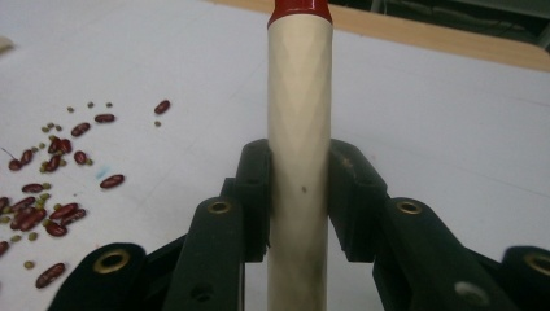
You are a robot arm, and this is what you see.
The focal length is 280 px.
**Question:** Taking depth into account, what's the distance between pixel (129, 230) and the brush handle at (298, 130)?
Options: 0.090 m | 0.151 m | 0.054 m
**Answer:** 0.151 m

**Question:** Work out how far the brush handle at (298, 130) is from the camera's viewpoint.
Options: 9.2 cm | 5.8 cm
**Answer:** 9.2 cm

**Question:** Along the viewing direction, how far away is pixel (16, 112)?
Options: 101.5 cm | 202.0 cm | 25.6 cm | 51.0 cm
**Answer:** 25.6 cm

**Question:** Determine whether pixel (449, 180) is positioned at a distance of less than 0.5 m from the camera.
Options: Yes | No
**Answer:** Yes

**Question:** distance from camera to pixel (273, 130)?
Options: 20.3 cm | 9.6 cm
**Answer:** 9.6 cm

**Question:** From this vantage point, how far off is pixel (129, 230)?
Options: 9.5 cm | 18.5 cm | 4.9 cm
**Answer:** 18.5 cm

